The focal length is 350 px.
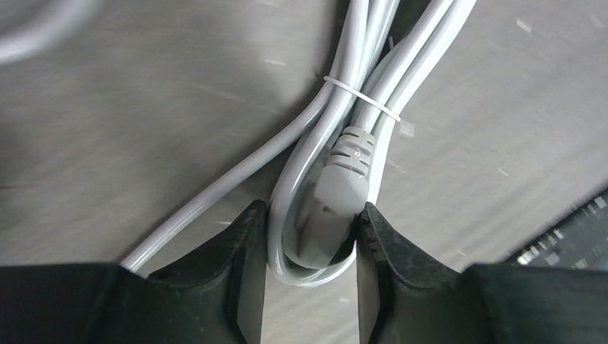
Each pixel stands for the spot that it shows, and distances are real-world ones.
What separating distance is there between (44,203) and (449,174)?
0.603ft

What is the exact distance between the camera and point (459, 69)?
16.5 cm

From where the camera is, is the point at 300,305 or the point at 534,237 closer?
the point at 300,305

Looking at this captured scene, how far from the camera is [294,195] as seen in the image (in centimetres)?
13.7

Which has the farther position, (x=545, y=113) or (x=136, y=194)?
(x=545, y=113)

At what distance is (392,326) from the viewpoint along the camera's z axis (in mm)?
70

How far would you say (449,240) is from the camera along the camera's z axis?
7.86 inches

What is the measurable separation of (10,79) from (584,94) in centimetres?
27.1

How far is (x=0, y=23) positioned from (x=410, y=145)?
0.542ft

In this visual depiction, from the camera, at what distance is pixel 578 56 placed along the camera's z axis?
0.18 metres

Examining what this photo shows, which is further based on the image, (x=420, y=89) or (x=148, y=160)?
(x=420, y=89)

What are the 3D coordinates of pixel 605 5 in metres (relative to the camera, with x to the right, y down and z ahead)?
(0.159, -0.088, 0.177)

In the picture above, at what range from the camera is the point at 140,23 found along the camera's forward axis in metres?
0.12

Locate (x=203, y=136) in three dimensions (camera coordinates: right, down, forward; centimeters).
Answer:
(-4.1, -1.4, 14.3)

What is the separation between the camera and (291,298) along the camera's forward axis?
7.15 inches

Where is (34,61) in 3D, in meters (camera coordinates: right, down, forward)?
(-0.092, -0.037, 0.120)

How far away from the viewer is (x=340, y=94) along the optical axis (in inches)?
5.36

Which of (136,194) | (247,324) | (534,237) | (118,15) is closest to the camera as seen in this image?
(247,324)

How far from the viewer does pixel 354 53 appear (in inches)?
5.23

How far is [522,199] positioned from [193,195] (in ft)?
0.62

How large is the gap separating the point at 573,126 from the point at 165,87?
22.1cm

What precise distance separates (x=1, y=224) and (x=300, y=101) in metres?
0.12

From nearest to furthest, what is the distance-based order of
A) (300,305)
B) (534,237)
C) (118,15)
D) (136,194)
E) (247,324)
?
(247,324) < (118,15) < (136,194) < (300,305) < (534,237)
